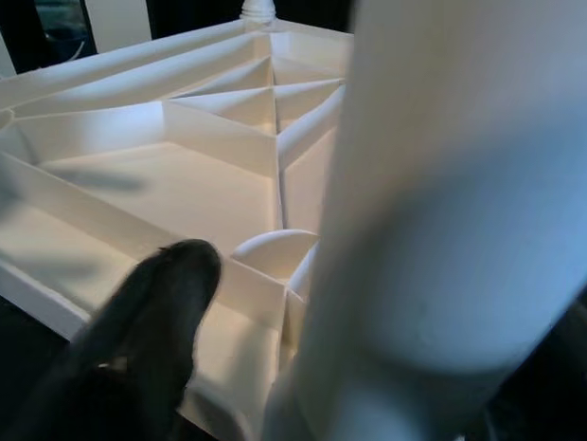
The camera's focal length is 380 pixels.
Prompt: Which is nearer in depth, point [22, 163] or point [468, 413]?
Response: point [468, 413]

Prompt: Which is nearer in depth, point [457, 338] or point [77, 235]?
Response: point [457, 338]

Prompt: Which is nearer in depth, point [47, 248] or point [387, 318]?
Response: point [387, 318]

Prompt: What depth would a depth sensor at the camera report for point [33, 229] in centimetres? Round it. Leave out the unit.
Response: 18

Prompt: I need the actual distance from point [22, 163] to point [387, 318], not the on-screen one. Answer in centimetres. Round it. Leave out the unit.
Response: 20

Prompt: Quick check: how far is point [33, 229] from point [77, 235] in centimetres? Round it. Leave out the unit.
Response: 2

